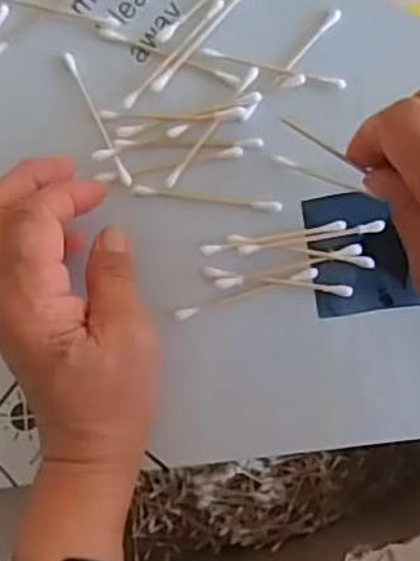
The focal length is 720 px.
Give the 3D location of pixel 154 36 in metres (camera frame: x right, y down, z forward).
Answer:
(-0.027, -0.121, 0.362)

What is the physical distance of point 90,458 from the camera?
0.984 ft

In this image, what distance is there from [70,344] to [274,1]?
0.647 ft

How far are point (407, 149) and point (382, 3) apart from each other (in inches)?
5.33

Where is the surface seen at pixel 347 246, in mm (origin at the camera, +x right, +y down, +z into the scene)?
(68, -17, 351)

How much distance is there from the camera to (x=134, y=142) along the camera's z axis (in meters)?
0.356

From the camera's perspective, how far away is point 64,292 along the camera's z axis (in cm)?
30.1

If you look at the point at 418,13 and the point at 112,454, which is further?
the point at 418,13

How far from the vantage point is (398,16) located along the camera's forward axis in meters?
0.356

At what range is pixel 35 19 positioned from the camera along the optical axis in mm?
364

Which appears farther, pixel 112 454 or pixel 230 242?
pixel 230 242

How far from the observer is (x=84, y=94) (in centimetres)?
36.1

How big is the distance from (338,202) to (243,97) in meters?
0.070

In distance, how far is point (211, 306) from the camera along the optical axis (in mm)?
356

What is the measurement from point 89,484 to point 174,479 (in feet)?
1.531

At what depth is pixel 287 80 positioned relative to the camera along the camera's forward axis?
354 mm

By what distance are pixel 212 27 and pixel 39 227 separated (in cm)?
13.8

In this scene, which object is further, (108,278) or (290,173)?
(290,173)

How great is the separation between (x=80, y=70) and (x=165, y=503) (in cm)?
53.1

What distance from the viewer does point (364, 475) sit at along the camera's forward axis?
0.737m

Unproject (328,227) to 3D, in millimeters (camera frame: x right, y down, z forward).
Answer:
(59, -26, 353)
